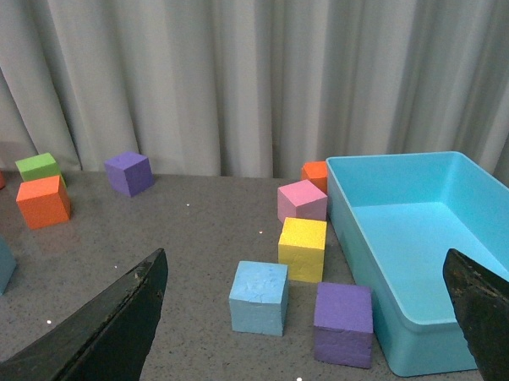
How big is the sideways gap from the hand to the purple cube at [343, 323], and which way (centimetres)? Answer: 6.3 centimetres right, approximately.
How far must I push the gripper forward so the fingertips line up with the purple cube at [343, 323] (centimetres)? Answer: Looks like 14.1 centimetres.
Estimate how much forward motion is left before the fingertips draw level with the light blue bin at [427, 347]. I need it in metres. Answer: Estimated 0.116 metres.
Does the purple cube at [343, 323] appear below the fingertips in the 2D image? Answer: Yes.
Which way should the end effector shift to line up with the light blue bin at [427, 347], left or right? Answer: The answer is right.
